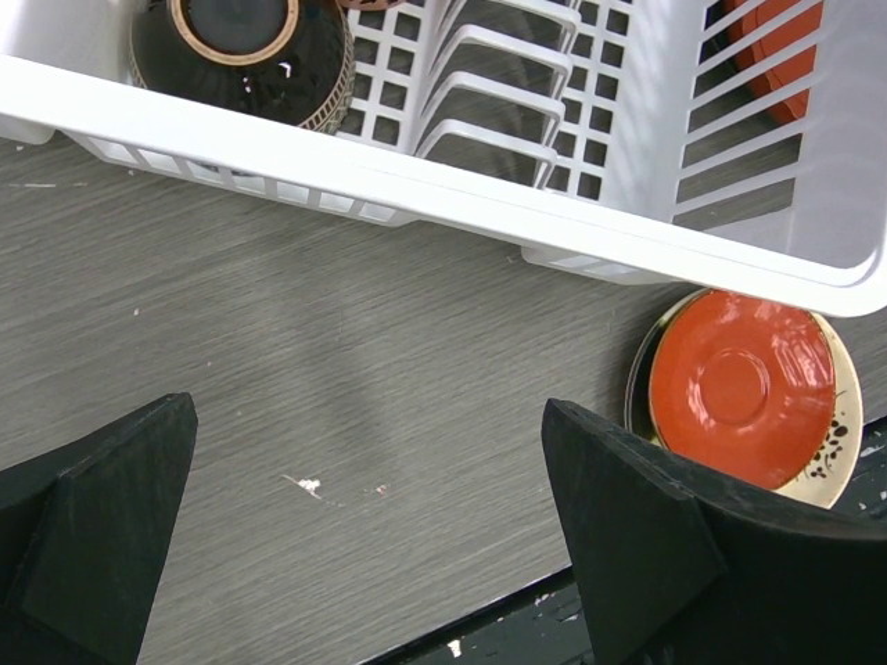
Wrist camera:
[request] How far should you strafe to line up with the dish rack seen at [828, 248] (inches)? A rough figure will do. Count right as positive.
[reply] 7
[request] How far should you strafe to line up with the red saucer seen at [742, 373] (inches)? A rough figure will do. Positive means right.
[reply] 8
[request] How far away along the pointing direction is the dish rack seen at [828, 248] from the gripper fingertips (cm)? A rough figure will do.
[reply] 9
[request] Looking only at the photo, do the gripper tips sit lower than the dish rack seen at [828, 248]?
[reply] yes
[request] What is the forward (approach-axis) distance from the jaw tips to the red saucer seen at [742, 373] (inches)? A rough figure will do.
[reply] 5
